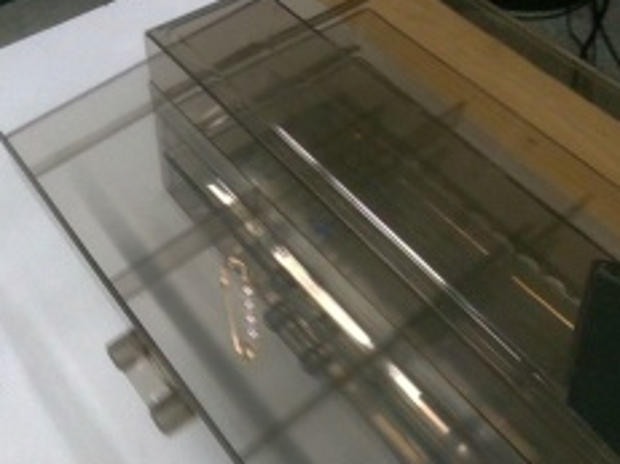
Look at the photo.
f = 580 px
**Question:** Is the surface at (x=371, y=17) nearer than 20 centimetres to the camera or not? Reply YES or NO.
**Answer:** NO

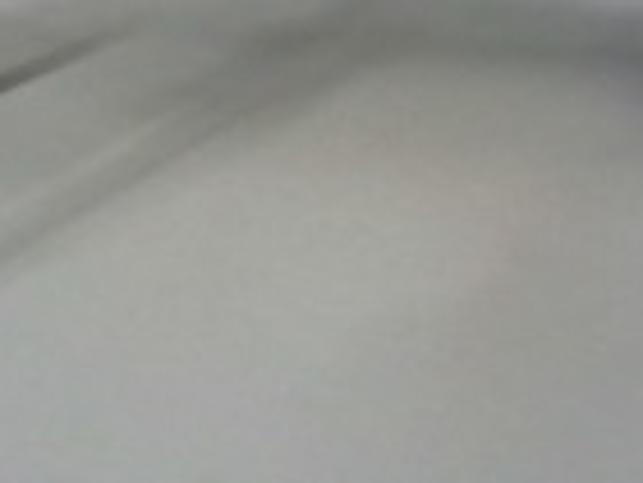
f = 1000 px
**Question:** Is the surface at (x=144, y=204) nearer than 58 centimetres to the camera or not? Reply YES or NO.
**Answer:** YES

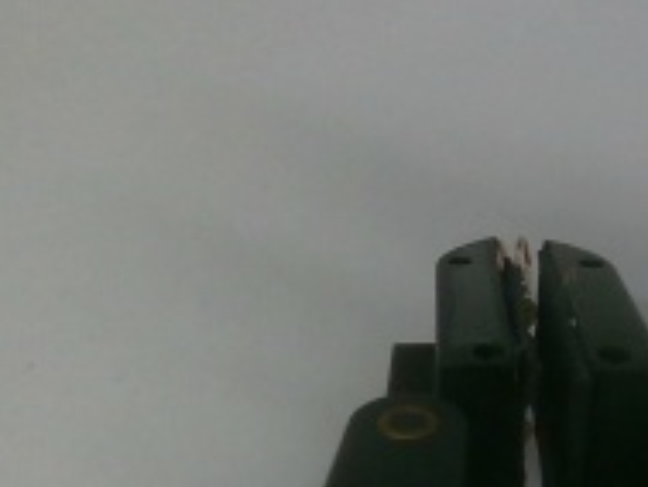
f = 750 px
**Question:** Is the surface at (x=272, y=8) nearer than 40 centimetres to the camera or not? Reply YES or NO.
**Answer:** YES

